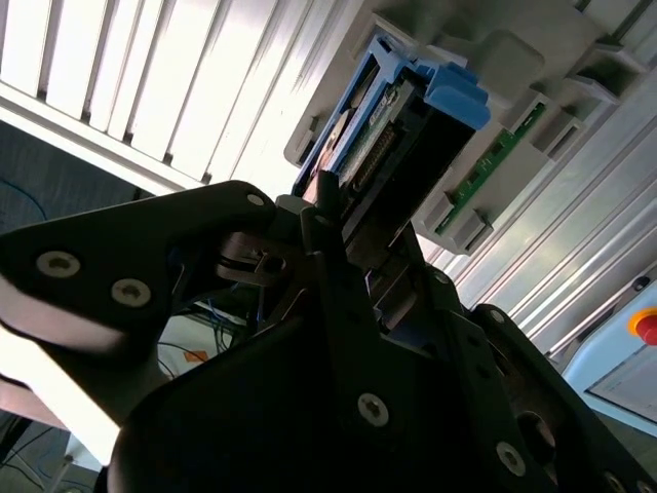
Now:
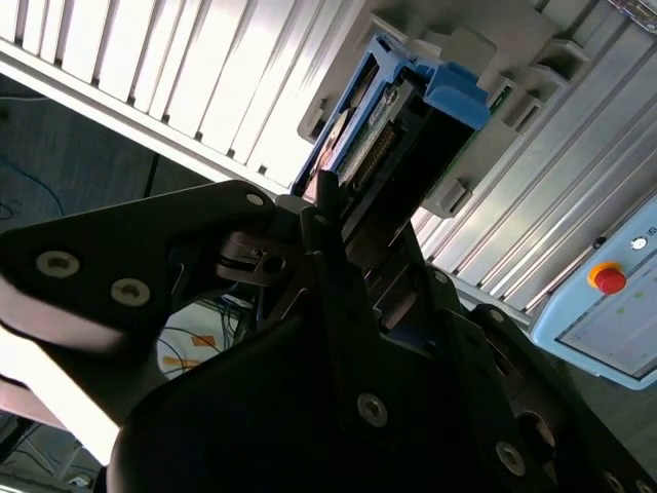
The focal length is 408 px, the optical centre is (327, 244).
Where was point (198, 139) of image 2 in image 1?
[167, 162]
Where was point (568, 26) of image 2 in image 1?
[615, 28]
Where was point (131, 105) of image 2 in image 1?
[88, 122]
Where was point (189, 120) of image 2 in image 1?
[156, 140]
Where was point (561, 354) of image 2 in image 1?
[590, 406]
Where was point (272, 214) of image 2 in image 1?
on the gripper
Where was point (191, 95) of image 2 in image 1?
[157, 110]
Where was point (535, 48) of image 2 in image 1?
[573, 56]
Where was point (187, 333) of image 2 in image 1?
[179, 348]
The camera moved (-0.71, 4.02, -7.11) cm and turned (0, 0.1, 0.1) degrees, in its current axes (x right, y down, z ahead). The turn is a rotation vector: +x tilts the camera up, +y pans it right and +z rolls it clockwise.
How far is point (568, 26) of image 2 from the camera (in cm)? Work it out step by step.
Match in image 1: (615, 28)
Lens distortion: small
With the camera's turn undone = (615, 28) rotated by (0, -0.1, -0.1) degrees = (614, 28)
Shift in x = 614 - 568 = 46 px
Pixels from centre = 614 - 327 = 287 px
Depth = (focal length · move right - pixels from centre · move ahead) / shift = (408 · (-0.71) - 287 · (-7.11)) / 46 = (-289.68 - (-2040.57)) / 46 = 1750.89 / 46 = 38.1 cm
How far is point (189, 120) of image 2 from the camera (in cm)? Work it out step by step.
Match in image 1: (156, 140)
Lens distortion: small
With the camera's turn undone = (156, 140) rotated by (0, -0.1, -0.1) degrees = (155, 140)
Shift in x = 155 - 189 = -34 px
Pixels from centre = 155 - 327 = -172 px
Depth = (focal length · move right - pixels from centre · move ahead) / shift = (408 · (-0.71) - (-172) · (-7.11)) / (-34) = (-289.68 - 1222.92) / (-34) = -1512.6 / (-34) = 44.5 cm
